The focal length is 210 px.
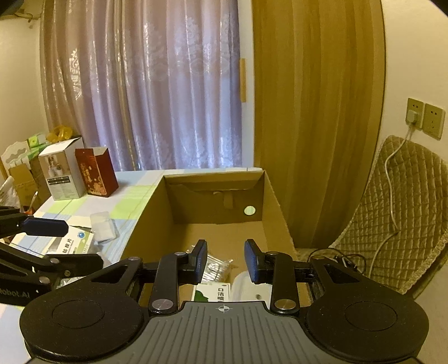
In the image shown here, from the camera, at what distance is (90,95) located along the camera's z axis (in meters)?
1.31

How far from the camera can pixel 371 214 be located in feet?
2.02

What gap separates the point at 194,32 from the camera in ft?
3.67

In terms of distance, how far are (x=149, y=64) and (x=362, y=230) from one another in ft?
5.26

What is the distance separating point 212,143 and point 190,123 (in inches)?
9.07

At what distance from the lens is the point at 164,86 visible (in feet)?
4.41

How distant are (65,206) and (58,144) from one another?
220 mm

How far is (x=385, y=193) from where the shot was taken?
546 millimetres

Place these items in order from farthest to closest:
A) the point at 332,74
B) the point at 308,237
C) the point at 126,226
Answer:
the point at 308,237 > the point at 332,74 > the point at 126,226

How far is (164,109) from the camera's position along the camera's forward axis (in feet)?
4.69

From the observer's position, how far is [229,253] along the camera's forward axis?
0.41m

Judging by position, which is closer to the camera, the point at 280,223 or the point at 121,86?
the point at 280,223

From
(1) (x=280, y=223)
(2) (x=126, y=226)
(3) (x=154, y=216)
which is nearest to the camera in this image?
(1) (x=280, y=223)

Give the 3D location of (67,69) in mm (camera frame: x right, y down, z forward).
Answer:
(-1337, -1070, 1177)

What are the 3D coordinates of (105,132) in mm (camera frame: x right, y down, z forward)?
(-953, -499, 1447)

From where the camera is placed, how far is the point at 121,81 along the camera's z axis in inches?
48.77

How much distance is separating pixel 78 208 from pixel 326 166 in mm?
880

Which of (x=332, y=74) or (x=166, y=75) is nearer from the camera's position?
(x=332, y=74)

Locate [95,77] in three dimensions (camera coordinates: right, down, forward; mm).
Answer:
(-997, -911, 1215)

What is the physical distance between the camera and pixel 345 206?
819 millimetres

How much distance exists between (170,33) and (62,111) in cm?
118.1

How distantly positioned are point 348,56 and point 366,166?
44.5 cm
